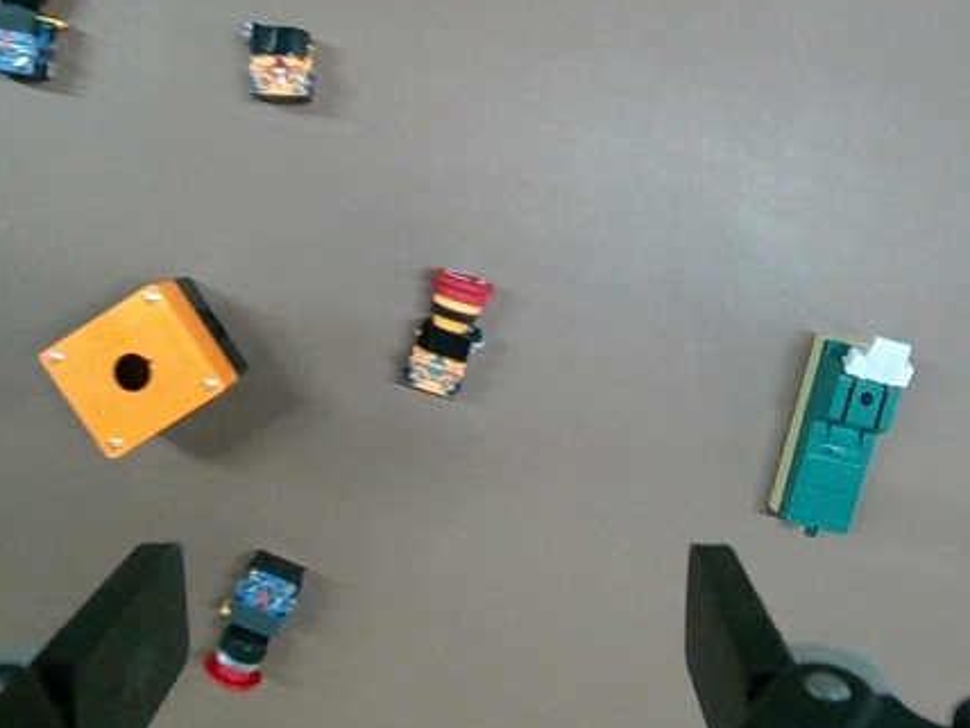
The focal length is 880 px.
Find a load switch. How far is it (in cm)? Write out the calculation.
Pixel: (844, 438)
Edge pixels: (791, 421), (876, 445)
Size in pixels = √((876 − 791)² + (445 − 421)²) = 88 px
Actual size ≈ 5.3 cm
Distance = focal length × actual size / size in pixels = 880 × 5.3 / 88 = 53.0 cm
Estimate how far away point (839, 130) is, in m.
0.565
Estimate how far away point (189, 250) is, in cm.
54.8
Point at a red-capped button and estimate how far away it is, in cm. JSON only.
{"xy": [254, 615], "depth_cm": 54.1}
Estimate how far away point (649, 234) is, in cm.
56.4
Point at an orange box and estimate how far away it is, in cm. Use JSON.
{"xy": [139, 368], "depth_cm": 50.3}
